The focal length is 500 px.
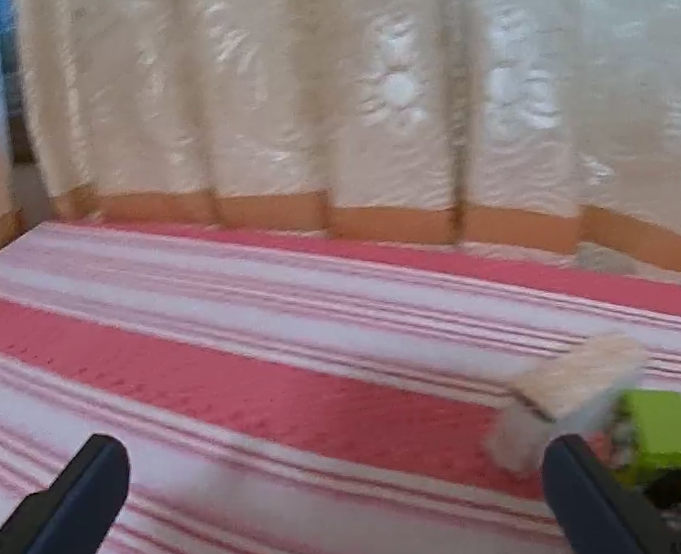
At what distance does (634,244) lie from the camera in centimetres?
34.1

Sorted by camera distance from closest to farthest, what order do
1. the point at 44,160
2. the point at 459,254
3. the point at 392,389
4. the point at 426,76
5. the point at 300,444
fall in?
1. the point at 300,444
2. the point at 392,389
3. the point at 426,76
4. the point at 459,254
5. the point at 44,160

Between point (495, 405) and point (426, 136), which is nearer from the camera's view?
point (495, 405)

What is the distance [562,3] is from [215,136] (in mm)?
264

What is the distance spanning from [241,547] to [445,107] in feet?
0.914

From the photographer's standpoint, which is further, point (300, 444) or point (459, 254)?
point (459, 254)

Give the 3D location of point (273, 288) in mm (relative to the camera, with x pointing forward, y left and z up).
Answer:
(322, 43, -7)

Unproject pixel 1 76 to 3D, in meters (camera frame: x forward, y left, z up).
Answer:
(0.380, 0.333, 0.202)

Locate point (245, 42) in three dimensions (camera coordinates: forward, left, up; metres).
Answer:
(0.323, 0.067, 0.167)

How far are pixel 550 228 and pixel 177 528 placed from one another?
0.304m

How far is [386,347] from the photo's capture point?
270mm

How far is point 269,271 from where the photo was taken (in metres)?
0.345

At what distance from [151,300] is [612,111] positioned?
1.138 feet

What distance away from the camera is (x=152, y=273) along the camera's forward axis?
0.343 metres

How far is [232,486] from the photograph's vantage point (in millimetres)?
186

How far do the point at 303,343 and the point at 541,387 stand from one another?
13.6 centimetres

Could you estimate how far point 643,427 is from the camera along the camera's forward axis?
0.167 meters

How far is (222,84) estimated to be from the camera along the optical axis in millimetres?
342

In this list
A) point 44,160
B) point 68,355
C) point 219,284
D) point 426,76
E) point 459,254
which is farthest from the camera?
point 44,160

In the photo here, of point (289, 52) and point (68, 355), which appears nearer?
point (68, 355)

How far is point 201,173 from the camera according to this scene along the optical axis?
0.388 m

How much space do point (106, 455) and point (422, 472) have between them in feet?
0.452

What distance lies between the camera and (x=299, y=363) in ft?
0.843
